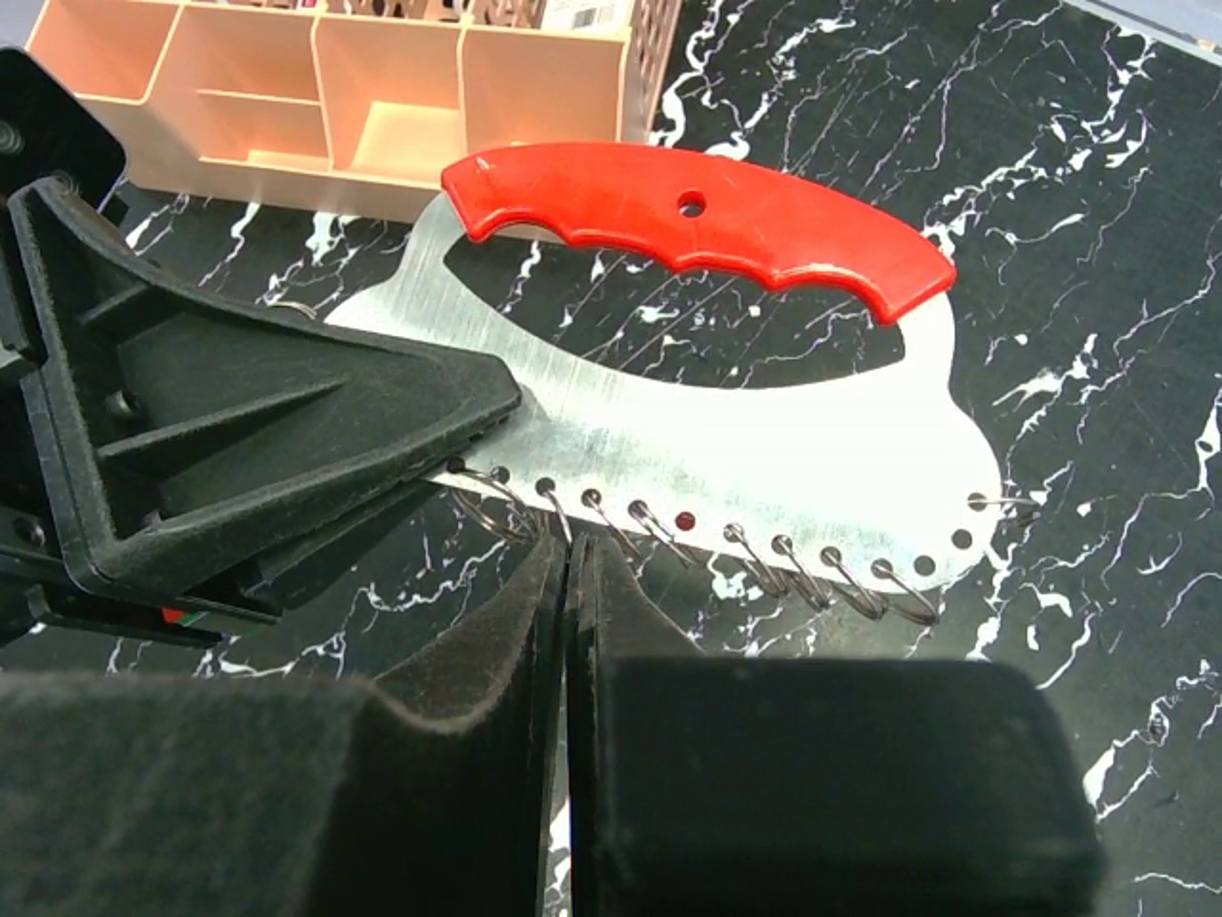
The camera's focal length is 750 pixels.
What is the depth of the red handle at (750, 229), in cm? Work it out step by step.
Physical span ≈ 11.6 cm
Opposite edges: (445, 168), (954, 271)
Apparent span = √((954 - 445)² + (271 - 168)²) = 519 px
Depth = focal length × physical span / apparent span = 750 × 11.6 / 519 = 16.8 cm
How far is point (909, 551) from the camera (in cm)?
15.8
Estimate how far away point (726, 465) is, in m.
0.161
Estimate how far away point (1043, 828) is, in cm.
3.0
